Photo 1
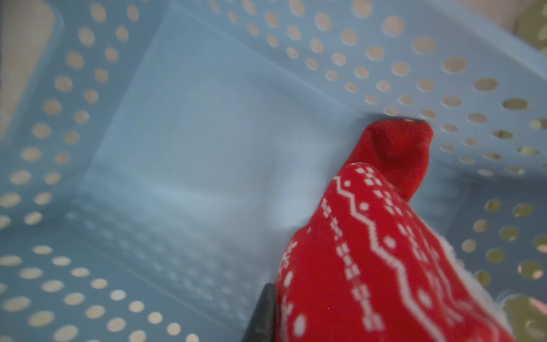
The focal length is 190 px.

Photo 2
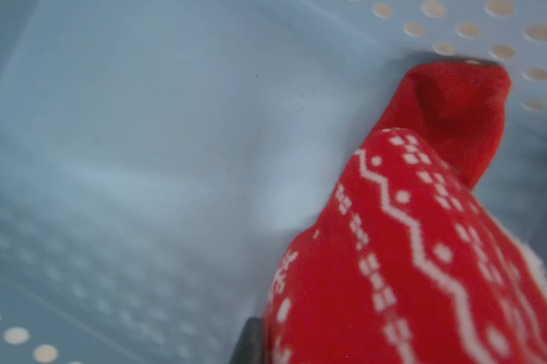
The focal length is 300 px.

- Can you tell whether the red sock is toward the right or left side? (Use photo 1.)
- right
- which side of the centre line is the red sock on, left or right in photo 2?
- right
